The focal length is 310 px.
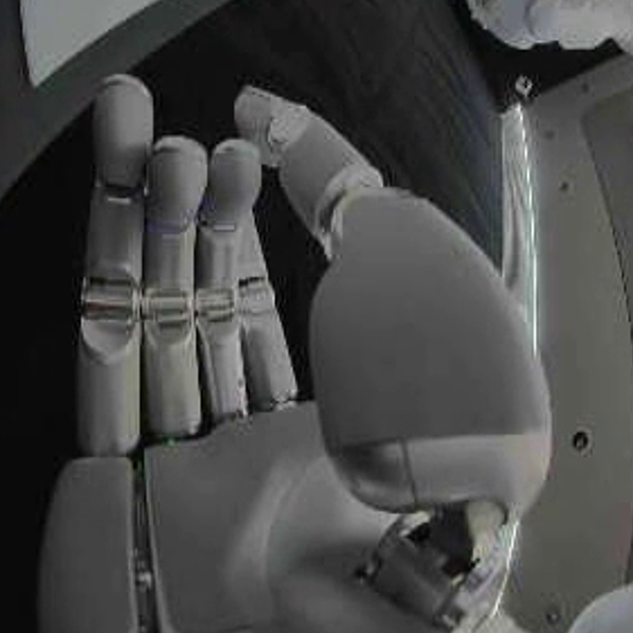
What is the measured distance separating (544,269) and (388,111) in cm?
142.8

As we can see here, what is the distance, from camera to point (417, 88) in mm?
1284

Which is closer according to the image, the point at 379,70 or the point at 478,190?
the point at 379,70

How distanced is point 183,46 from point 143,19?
0.513 m

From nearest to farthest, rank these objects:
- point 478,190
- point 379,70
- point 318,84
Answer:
point 318,84
point 379,70
point 478,190

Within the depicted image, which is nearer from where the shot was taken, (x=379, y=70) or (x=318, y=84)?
(x=318, y=84)

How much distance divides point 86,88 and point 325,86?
33.70 inches

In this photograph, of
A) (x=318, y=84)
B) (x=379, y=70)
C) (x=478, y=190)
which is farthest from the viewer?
(x=478, y=190)

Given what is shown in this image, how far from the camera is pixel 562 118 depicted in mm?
1821

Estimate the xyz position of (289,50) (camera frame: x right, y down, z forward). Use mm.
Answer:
(-79, -662, 778)

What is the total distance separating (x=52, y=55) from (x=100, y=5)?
43 millimetres

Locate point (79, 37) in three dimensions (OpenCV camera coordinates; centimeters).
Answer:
(-16.6, -14.6, 12.7)

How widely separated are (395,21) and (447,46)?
75.4 centimetres

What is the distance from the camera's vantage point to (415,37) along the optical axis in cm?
136.0

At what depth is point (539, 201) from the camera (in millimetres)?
1846

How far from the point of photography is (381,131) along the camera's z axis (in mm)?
1049

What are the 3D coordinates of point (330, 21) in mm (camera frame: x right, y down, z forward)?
(67, -895, 910)

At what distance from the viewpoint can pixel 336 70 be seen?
2.998 feet

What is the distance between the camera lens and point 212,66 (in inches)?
24.17

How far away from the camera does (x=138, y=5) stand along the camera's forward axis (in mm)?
156

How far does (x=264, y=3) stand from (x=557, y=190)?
222.2cm

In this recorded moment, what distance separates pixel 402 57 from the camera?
1227 mm

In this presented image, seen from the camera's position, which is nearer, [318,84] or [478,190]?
[318,84]
